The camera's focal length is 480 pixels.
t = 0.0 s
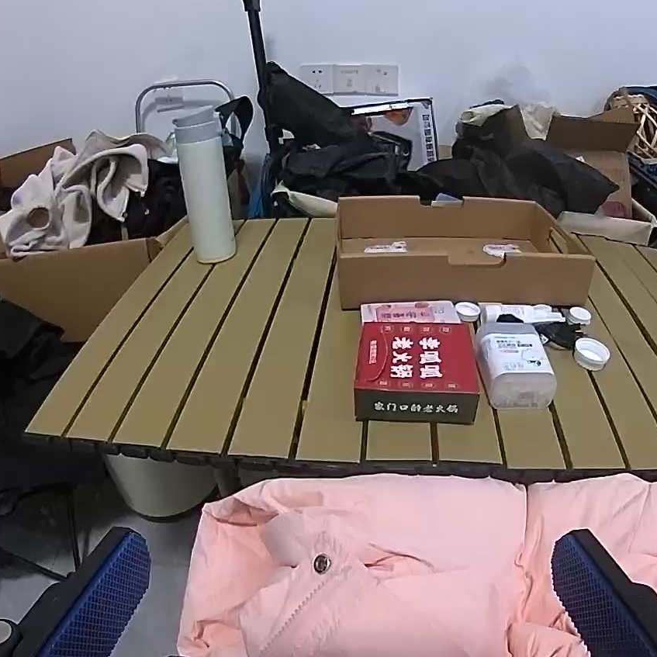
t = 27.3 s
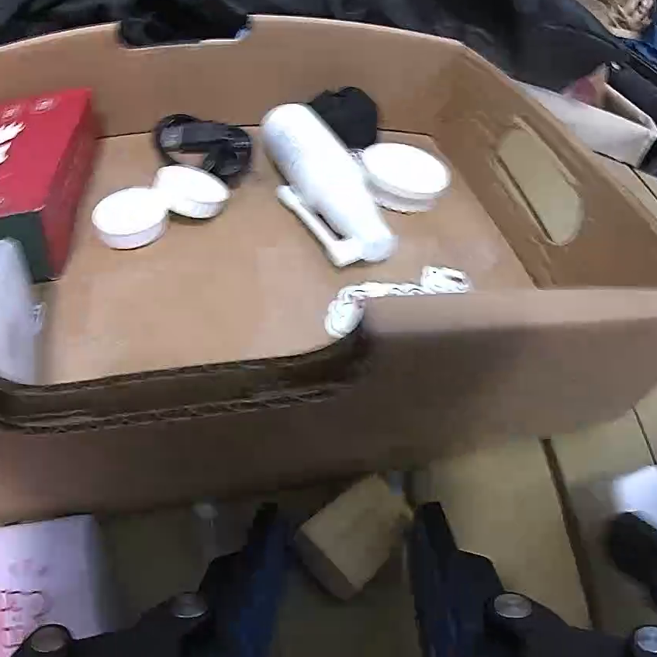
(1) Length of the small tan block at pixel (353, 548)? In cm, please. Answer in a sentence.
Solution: The real-world length of the small tan block at pixel (353, 548) comes to approximately 3.1 centimeters.
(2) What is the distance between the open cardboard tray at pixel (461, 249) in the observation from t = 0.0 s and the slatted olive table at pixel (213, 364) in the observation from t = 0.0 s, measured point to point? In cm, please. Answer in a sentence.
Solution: A straight line from the open cardboard tray at pixel (461, 249) in the observation from t = 0.0 s to the slatted olive table at pixel (213, 364) in the observation from t = 0.0 s would be 40.0 centimeters long.
